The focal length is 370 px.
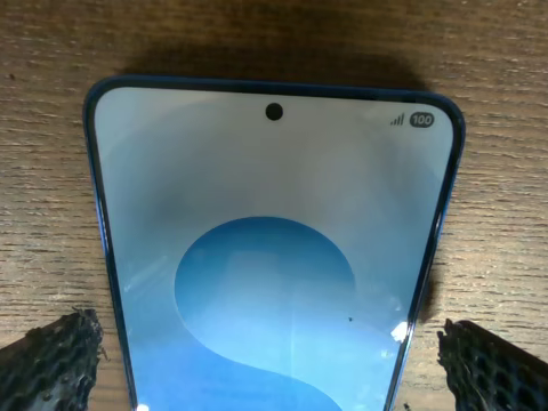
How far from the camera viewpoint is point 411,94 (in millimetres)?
71

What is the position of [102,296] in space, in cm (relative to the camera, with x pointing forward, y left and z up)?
(10.2, 4.7, -2.5)

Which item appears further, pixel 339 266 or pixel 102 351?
pixel 102 351

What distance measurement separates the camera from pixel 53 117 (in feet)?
0.271

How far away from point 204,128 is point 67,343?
56mm

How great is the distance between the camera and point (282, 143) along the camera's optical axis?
0.074 meters

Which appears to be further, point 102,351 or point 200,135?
point 102,351

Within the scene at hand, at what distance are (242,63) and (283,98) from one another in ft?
0.046

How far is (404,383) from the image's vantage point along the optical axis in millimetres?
115

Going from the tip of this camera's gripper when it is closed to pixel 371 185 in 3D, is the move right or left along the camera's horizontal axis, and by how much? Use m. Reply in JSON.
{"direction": "right", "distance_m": 0.020}

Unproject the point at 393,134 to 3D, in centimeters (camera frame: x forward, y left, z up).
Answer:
(7.3, -2.4, 1.4)

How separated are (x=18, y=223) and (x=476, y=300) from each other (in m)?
0.123

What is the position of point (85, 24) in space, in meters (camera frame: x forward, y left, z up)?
(0.075, 0.038, 0.036)

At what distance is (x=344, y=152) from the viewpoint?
7.4cm

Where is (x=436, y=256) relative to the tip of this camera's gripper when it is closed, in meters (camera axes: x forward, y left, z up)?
(0.000, -0.042, 0.021)

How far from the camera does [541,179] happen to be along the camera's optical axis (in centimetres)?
8.7

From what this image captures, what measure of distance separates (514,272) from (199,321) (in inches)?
3.31

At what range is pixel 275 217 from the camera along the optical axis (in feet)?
0.266

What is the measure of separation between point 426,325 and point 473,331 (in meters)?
0.019

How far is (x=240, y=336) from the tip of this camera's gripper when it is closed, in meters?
0.009

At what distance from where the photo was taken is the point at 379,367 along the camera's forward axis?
99 mm

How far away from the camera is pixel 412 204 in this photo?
7.9cm

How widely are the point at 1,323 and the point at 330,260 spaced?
96 mm
